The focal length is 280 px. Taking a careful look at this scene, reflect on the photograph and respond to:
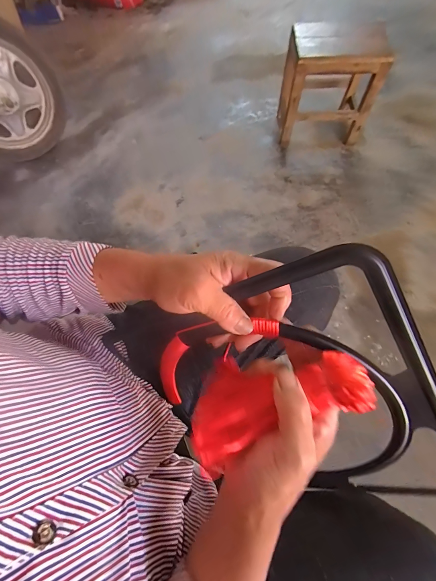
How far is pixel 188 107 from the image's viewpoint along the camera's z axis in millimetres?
1145

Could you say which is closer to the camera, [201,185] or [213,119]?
[201,185]

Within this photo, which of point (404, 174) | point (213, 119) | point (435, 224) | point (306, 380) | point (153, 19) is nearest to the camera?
point (306, 380)

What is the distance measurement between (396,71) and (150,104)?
106.0 cm

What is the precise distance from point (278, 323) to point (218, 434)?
10.3 cm

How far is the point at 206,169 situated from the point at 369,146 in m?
0.607

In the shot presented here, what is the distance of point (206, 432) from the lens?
0.735ft

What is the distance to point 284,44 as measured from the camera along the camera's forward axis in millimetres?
1234

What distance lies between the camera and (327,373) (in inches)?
8.65

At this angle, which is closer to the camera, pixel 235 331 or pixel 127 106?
pixel 235 331

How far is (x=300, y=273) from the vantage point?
0.208 meters

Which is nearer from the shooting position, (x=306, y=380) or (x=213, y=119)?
(x=306, y=380)

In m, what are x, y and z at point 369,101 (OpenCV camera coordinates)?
(0.500, -0.622, 0.921)

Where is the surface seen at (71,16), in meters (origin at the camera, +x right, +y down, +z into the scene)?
(-0.806, -1.508, 1.541)

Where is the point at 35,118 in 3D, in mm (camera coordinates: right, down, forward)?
(-675, -638, 1037)

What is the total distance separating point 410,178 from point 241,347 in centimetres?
109.7

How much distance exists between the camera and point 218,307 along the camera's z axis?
0.227m

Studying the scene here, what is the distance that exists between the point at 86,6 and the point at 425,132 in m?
1.819

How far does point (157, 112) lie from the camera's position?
44.57 inches

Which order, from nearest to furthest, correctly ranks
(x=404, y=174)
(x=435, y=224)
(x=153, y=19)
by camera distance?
1. (x=435, y=224)
2. (x=404, y=174)
3. (x=153, y=19)

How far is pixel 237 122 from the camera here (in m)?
1.125

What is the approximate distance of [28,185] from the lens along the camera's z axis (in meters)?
1.084

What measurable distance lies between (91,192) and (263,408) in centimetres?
102.1
